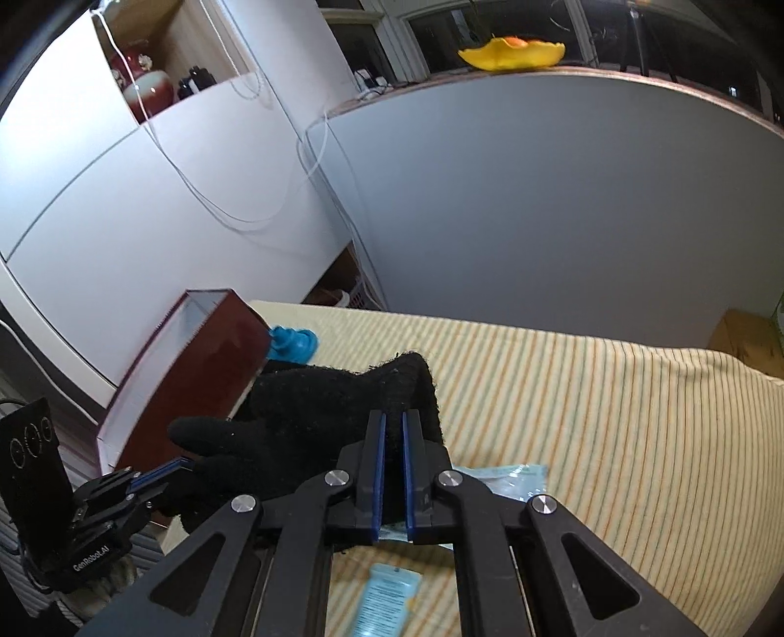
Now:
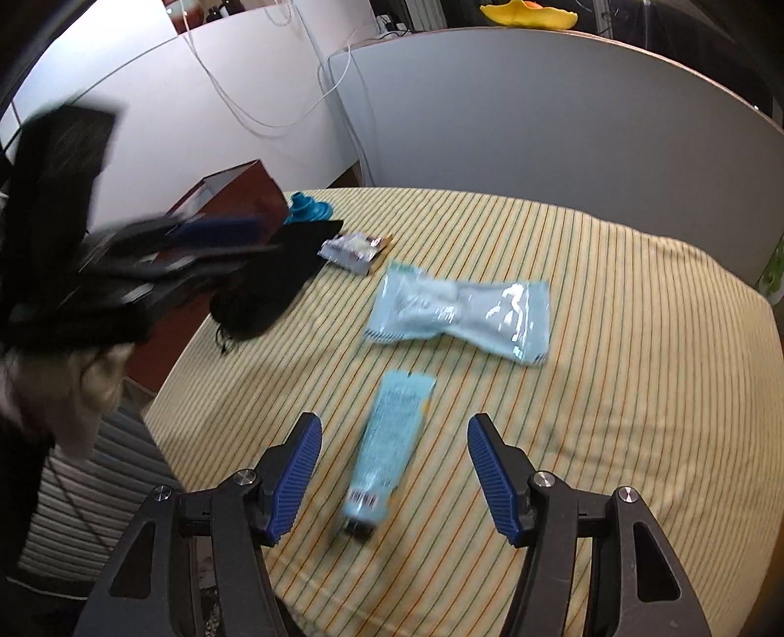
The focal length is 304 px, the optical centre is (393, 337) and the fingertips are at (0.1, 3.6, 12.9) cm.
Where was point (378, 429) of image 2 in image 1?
[368, 620]
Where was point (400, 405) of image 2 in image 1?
[387, 600]
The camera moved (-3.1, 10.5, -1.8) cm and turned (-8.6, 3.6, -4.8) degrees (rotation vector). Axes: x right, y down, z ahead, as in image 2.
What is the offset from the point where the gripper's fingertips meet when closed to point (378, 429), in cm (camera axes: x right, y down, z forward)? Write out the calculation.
Match in image 1: (368, 620)
Lens distortion: too large to triangulate
Depth by eye ~ 17.1 cm
Right of the camera ~ -0.8 cm
Down from the camera ~ 5.4 cm
From the fingertips = (right, down, depth) - fingertips = (-0.8, 5.4, 17.1) - (0.1, 3.6, 12.9) = (-0.9, 1.8, 4.2) cm
Between the fingers? no
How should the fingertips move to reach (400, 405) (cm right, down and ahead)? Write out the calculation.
Match in image 1: (387, 600)
Lens distortion: too large to triangulate
Depth by eye ~ 18.1 cm
Right of the camera ~ 0.5 cm
Down from the camera ~ 4.2 cm
From the fingertips = (right, down, depth) - fingertips = (0.5, 4.2, 18.1) - (0.1, 3.6, 12.9) = (0.4, 0.6, 5.2) cm
Between the fingers? no
